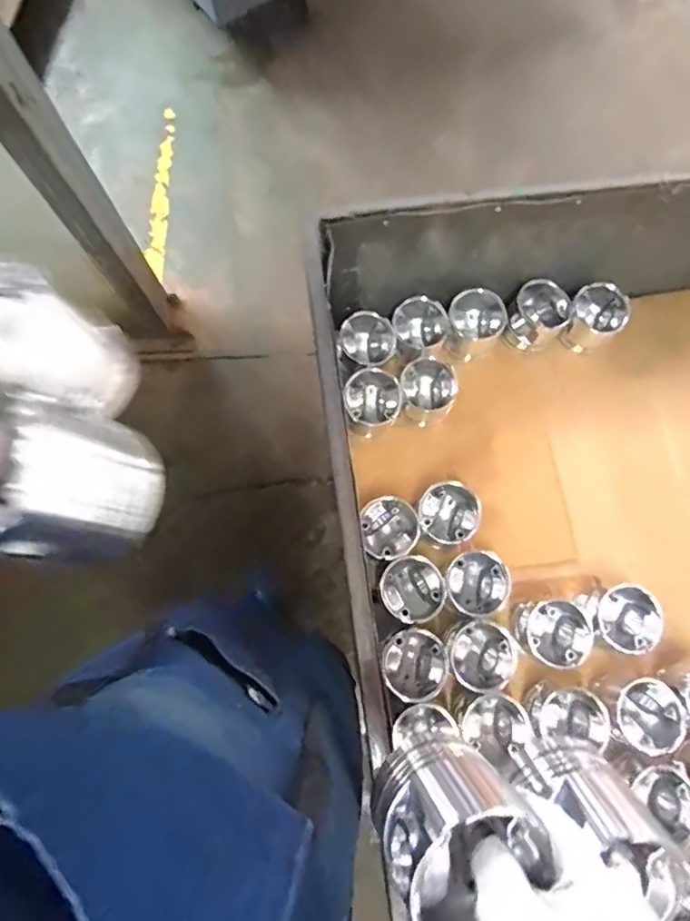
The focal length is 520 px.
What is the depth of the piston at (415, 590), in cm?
77.7
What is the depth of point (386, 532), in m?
0.769
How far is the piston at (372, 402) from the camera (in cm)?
86.1
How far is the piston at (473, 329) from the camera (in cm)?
88.6
